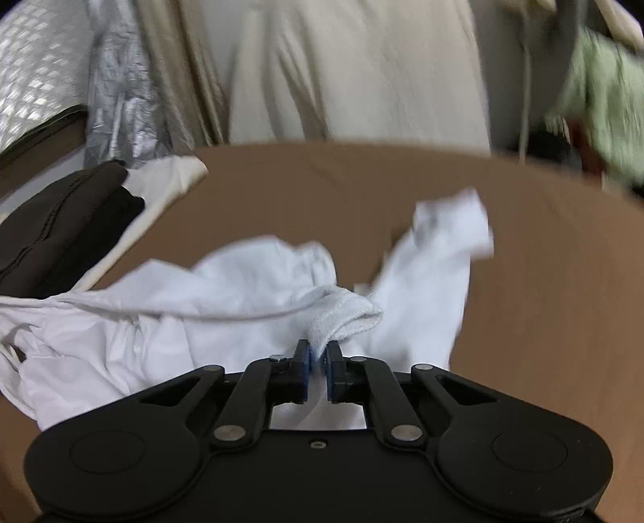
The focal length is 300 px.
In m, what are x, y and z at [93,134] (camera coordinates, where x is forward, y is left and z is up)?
(0.824, 0.869, 0.563)

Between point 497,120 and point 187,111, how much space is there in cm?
118.2

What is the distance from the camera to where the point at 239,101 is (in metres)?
0.837

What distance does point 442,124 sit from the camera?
64.1 centimetres

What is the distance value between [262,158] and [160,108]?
2.514 feet

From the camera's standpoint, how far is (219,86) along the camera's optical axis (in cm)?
110.4

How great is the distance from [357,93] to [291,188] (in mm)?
394

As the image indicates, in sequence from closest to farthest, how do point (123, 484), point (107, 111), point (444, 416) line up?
1. point (123, 484)
2. point (444, 416)
3. point (107, 111)

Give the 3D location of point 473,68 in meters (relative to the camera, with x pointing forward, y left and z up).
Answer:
(0.530, -0.404, 0.529)

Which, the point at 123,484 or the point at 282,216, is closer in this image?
the point at 123,484

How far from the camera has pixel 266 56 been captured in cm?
70.9

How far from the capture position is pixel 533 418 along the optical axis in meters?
0.051

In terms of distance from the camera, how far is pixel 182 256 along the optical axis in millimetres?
390

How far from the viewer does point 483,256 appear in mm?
311

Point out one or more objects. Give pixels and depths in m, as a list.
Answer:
- white garment (201, 322): 0.242 m

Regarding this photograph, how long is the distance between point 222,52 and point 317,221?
119.5 cm

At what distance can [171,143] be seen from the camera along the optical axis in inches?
42.98

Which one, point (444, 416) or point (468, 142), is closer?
point (444, 416)
